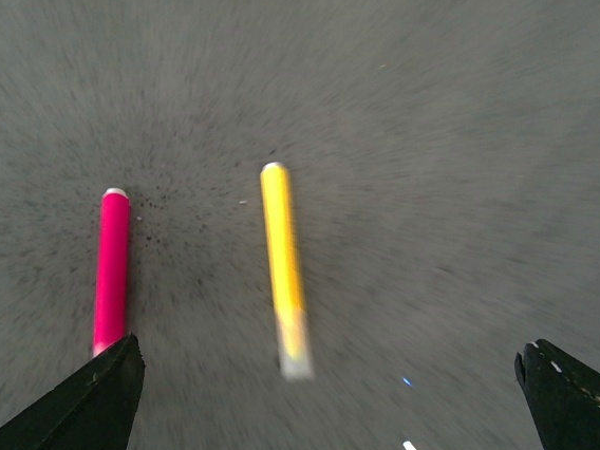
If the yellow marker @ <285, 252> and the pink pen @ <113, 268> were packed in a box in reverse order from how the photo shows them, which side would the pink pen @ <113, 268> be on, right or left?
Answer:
right
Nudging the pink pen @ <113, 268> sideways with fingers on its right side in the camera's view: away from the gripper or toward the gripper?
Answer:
away from the gripper
